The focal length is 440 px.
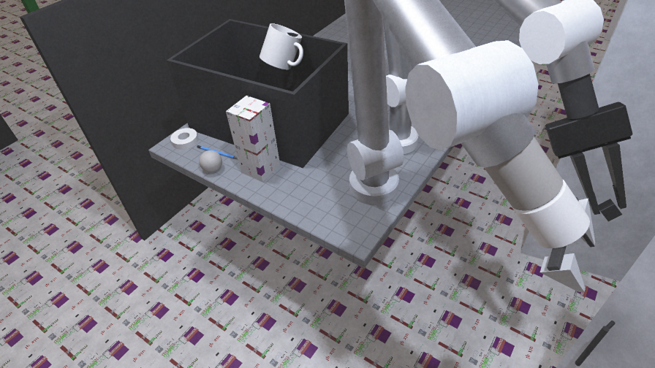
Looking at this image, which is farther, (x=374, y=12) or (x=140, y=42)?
(x=140, y=42)

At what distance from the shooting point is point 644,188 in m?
1.268

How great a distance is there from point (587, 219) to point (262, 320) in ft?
3.969

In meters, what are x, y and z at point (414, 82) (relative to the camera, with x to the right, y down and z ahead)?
(0.089, -0.104, 0.453)

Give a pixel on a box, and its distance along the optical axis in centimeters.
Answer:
(254,137), 99.7 centimeters

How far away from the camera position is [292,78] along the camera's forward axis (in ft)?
4.229

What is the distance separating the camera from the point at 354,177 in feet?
3.414

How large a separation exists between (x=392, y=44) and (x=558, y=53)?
42.8cm

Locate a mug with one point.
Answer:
(281, 47)

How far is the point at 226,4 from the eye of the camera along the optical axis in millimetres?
1673

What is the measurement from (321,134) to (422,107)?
71.7cm

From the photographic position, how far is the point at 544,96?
7.718ft

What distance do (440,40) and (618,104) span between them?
0.364m

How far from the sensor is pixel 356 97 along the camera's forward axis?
89.1cm

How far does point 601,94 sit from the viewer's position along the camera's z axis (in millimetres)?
1143

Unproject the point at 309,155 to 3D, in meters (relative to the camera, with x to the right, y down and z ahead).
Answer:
(-0.046, -0.073, 1.135)

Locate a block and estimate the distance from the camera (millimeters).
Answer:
[609, 209], 696 millimeters

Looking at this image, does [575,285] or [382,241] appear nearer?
[575,285]

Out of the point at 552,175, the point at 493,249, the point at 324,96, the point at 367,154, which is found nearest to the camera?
the point at 552,175

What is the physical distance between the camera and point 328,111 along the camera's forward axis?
1.154 m
